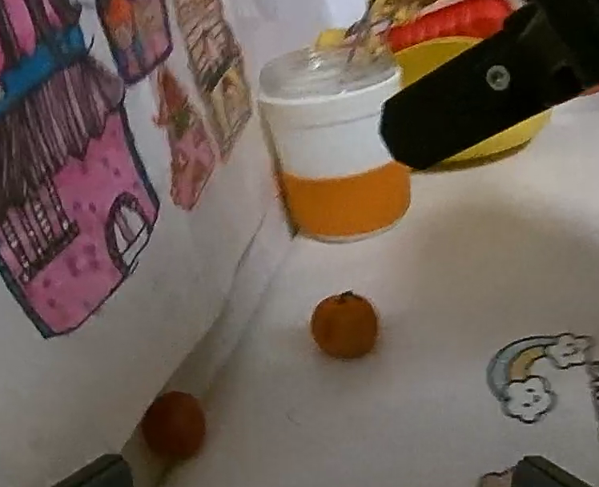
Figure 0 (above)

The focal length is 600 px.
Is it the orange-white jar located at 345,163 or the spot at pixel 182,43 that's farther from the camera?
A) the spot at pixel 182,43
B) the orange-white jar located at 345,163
B) the orange-white jar located at 345,163

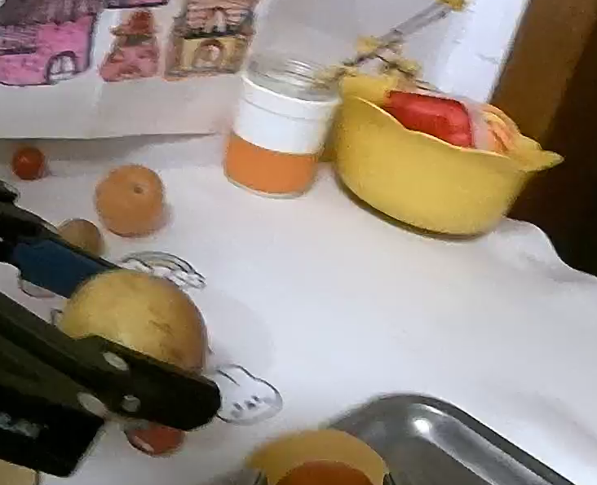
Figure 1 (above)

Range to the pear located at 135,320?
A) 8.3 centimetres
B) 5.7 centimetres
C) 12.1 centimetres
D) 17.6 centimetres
D) 17.6 centimetres

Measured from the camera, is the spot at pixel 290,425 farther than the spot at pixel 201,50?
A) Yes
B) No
B) No

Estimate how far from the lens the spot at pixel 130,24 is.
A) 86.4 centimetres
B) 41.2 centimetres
B) 41.2 centimetres

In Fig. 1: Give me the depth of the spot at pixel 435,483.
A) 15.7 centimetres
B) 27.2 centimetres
B) 27.2 centimetres

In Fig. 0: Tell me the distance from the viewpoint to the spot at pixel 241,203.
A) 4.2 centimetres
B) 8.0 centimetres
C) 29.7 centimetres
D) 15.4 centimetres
C) 29.7 centimetres

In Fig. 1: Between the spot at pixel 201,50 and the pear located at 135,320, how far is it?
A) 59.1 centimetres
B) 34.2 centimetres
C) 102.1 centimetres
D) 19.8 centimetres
B) 34.2 centimetres

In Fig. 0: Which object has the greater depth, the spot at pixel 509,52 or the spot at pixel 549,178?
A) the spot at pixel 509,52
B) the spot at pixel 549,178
B) the spot at pixel 549,178

